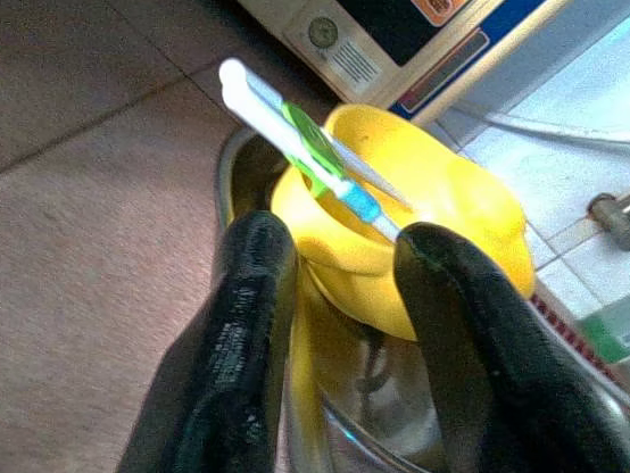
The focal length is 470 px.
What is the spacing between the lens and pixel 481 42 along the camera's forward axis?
11.21 inches

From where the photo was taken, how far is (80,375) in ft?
0.351

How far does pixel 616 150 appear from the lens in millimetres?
466

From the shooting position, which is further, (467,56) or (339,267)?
(467,56)

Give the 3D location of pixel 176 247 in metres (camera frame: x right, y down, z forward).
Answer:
(-0.045, 0.004, 0.151)

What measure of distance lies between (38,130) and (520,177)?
1.547ft

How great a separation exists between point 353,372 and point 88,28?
178 millimetres

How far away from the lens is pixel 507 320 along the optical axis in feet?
0.213

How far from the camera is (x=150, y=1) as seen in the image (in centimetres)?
24.2

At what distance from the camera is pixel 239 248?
0.088 metres

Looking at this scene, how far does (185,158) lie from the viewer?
183mm

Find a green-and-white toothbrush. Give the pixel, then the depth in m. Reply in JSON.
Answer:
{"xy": [308, 149], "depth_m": 0.128}

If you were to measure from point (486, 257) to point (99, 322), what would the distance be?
0.094 m

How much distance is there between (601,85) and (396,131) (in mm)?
329

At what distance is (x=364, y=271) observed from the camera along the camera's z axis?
149 mm

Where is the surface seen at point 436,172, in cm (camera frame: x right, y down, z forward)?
(6.2, -3.3, 23.4)

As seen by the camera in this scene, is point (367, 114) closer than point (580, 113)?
Yes
